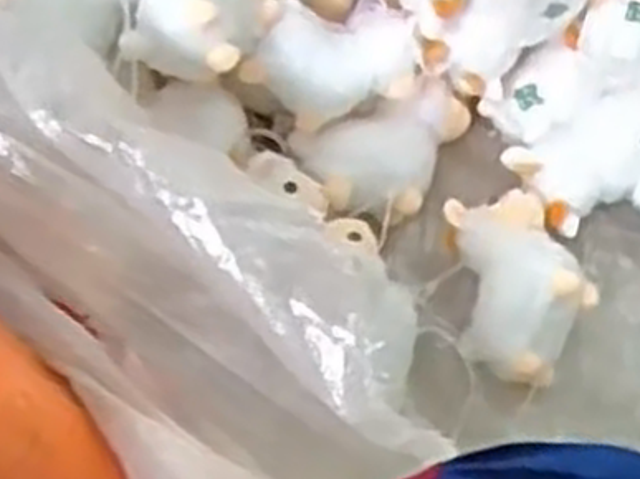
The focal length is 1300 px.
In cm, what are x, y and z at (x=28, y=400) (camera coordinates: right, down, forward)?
(-11.8, 6.6, 53.8)

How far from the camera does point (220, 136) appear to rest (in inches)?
30.95

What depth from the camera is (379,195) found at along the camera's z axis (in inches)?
32.26

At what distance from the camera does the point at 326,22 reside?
0.801 m

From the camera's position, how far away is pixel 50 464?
0.541m

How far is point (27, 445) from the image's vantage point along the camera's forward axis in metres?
0.525

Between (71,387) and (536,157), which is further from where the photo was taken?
(536,157)

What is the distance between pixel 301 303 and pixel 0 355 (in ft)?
0.463

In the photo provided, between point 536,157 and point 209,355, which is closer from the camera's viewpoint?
point 209,355

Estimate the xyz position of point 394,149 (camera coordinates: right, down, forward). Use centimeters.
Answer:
(4.8, -5.7, 82.5)

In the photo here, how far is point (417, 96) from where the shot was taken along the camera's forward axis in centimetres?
82.9

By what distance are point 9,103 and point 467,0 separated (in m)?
0.294

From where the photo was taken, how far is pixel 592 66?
0.821 meters

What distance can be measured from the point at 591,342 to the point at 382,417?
25.2 centimetres

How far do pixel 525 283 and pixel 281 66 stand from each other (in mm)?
196

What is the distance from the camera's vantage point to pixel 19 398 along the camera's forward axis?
53.2 cm

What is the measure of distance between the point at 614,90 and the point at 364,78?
0.162 metres

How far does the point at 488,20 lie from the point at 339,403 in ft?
0.980

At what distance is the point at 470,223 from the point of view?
0.811 m

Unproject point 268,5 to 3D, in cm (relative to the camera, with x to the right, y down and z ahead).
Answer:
(-3.0, -14.0, 77.9)
